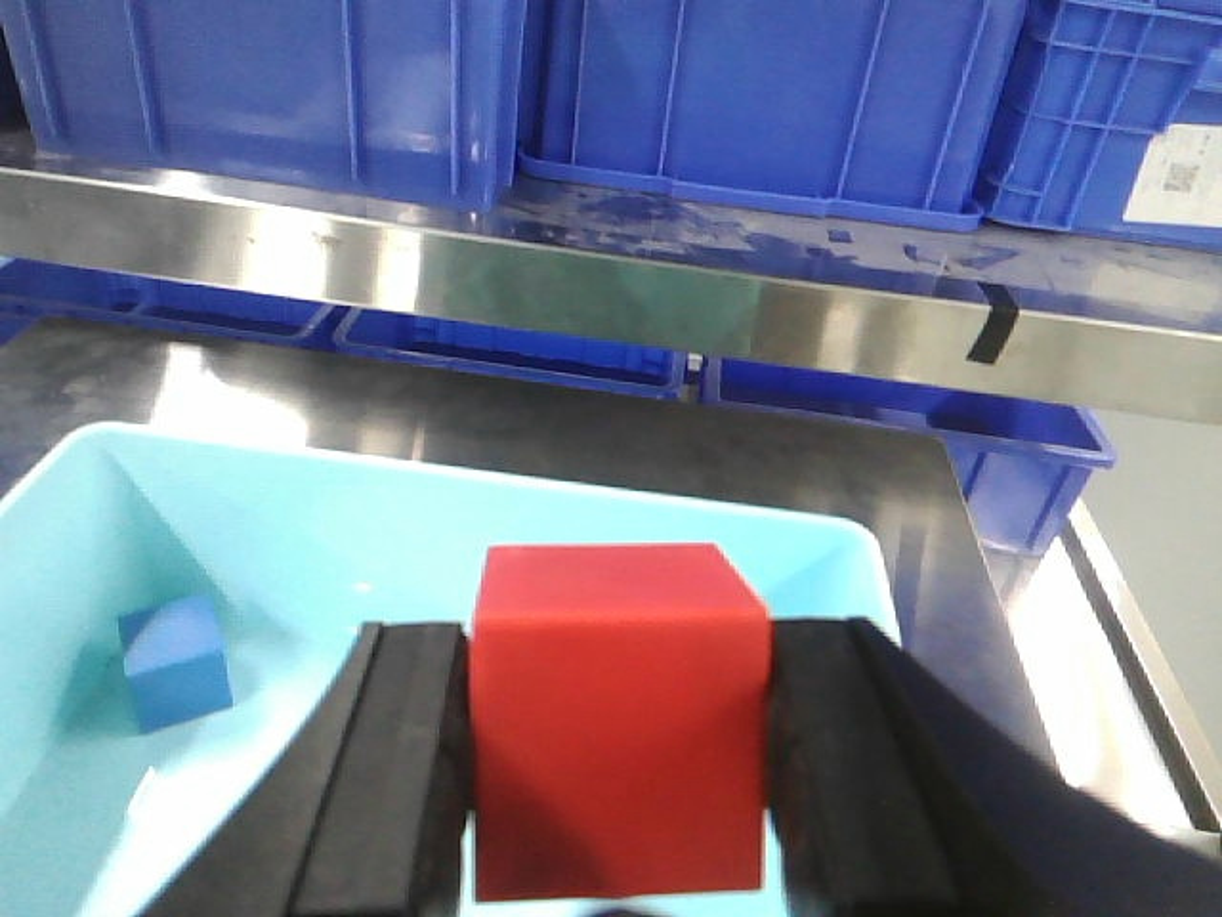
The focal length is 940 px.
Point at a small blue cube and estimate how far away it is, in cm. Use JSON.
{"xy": [178, 665], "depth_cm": 36.0}
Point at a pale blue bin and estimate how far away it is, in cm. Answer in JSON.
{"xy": [571, 501], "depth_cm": 37.1}
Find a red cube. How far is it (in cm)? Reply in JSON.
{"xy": [615, 726], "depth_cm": 10.4}
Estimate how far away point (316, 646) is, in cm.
41.5
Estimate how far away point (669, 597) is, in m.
0.106
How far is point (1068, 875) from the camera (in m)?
0.063
